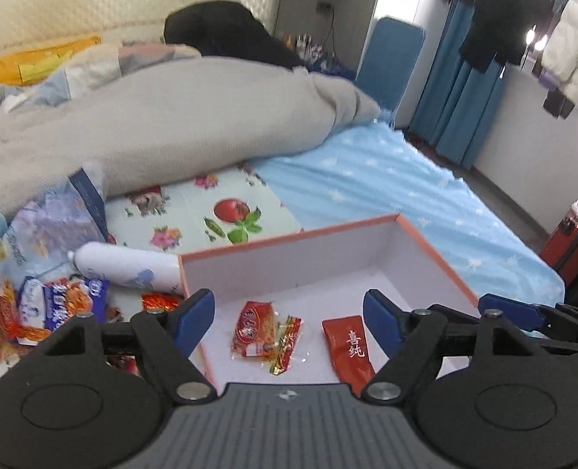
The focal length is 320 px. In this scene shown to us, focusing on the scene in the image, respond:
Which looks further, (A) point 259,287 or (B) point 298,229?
(B) point 298,229

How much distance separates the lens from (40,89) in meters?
0.69

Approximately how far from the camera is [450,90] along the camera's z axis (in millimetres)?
2022

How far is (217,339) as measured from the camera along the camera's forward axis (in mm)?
415

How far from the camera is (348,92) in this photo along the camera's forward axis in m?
0.90

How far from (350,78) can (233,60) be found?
47.48 inches

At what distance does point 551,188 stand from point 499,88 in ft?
2.56

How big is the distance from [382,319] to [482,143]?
2468 millimetres

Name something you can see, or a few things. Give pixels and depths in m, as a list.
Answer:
- orange box [431,253]: 0.439 m
- dark red packet [348,347]: 0.416 m
- grey duvet [152,122]: 0.645 m
- white bottle [126,266]: 0.415 m
- bed [397,191]: 0.760 m
- blue snack bag [56,305]: 0.353 m

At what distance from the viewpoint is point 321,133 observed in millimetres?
847

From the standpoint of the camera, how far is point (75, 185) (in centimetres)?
42.7

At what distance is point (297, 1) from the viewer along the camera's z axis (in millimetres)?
1703

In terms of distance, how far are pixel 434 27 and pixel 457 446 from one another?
2.53m

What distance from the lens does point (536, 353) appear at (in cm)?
6.6

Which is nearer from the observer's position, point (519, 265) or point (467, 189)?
point (519, 265)

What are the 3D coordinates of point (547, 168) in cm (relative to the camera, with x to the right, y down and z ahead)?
(176.6, -42.8, 163.9)

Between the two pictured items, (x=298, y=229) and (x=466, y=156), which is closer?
(x=298, y=229)

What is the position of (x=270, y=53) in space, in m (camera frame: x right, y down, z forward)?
(-0.070, -0.666, 1.054)
